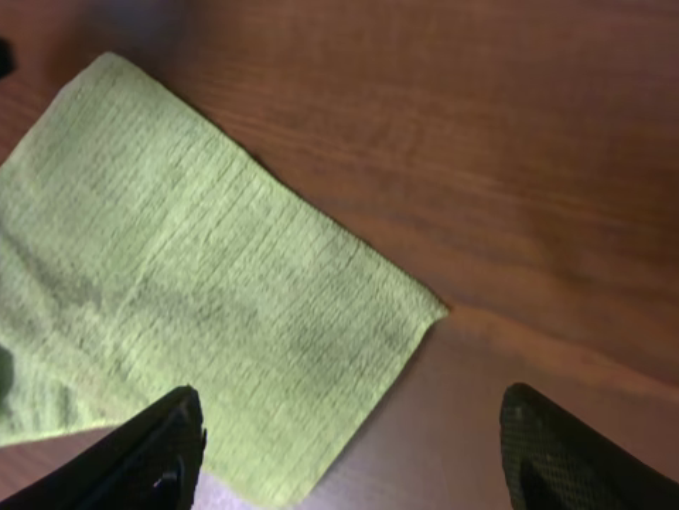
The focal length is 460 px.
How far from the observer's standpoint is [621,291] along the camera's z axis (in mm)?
217

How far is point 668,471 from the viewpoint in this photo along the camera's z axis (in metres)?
0.201

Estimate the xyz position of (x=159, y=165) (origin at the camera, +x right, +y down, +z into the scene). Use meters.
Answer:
(-0.114, -0.057, 0.291)

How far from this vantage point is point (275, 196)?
0.271 metres

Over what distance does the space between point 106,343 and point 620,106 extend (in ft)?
1.005

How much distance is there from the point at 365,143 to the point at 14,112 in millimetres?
269

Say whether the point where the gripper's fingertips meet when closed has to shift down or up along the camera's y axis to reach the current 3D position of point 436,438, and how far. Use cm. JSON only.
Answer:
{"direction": "down", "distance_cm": 5.7}

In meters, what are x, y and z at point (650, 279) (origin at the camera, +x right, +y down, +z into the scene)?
(0.147, 0.012, 0.214)

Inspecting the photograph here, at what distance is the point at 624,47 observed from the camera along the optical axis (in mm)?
233

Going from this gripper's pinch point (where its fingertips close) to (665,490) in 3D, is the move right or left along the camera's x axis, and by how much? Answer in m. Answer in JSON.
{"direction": "right", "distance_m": 0.039}

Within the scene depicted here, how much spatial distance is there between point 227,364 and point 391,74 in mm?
186

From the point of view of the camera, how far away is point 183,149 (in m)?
0.288

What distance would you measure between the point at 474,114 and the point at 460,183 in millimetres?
40

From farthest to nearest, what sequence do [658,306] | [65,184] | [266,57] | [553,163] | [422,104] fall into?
[65,184]
[266,57]
[422,104]
[553,163]
[658,306]

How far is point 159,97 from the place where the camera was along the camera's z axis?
0.998 feet

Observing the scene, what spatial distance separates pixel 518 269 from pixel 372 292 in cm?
7.6

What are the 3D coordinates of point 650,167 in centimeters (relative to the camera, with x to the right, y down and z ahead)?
(15.3, -4.3, 22.1)

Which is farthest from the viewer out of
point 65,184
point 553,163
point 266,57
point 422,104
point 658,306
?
point 65,184

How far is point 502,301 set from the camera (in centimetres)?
23.0

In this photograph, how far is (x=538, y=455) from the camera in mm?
78

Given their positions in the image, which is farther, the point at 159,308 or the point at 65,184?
the point at 65,184

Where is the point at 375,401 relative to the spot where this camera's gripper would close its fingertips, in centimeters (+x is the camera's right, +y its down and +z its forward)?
(1.7, 3.8, 13.2)

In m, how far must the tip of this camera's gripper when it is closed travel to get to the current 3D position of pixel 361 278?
0.156

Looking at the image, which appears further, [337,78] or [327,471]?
[337,78]

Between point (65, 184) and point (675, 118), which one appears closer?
point (675, 118)

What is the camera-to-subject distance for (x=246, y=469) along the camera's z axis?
23.7 centimetres
